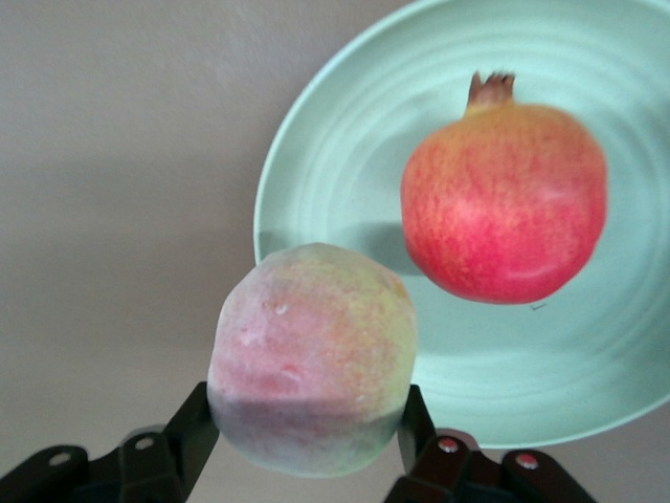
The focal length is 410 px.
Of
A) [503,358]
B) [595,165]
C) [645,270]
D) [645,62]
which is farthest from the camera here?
[503,358]

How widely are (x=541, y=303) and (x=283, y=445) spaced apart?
15.9cm

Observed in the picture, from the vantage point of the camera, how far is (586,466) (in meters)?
0.254

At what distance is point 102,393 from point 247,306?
0.255 m

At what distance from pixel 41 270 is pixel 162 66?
17.0cm

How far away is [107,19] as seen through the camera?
0.672 ft

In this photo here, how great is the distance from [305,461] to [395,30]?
16.1 cm

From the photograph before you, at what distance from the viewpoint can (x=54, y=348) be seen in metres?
0.301

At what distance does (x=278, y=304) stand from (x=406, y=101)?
4.61 inches

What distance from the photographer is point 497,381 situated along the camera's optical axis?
23.3 cm

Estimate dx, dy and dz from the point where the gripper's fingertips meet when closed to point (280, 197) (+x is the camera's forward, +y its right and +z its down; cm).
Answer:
(3.7, -1.8, -8.7)

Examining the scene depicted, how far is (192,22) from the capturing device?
198 mm

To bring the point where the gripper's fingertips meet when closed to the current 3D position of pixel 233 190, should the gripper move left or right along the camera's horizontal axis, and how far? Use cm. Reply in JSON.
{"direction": "left", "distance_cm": 4.8}

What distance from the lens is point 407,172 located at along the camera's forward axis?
16.4 centimetres

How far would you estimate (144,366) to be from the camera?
0.291 metres

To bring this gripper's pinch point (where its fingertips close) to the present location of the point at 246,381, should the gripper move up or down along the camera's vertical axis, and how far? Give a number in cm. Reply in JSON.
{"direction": "up", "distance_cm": 2.1}

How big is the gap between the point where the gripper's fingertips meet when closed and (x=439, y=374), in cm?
10.5

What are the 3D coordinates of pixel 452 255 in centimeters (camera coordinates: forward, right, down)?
(14.9, 4.2, 0.1)

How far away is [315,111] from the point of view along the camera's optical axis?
0.597 feet

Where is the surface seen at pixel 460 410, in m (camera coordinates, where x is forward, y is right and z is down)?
(0.239, 0.072, 0.093)

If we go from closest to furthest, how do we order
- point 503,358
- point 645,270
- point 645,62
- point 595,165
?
point 595,165, point 645,62, point 645,270, point 503,358

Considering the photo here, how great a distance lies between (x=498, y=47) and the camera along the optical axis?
0.558 feet

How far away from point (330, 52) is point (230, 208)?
0.099 m

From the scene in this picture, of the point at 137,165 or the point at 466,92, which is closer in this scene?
the point at 466,92

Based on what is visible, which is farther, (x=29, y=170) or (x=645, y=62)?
(x=29, y=170)

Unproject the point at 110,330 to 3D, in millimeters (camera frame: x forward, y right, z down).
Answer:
(284, -161, 55)

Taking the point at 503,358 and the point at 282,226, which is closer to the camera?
the point at 282,226
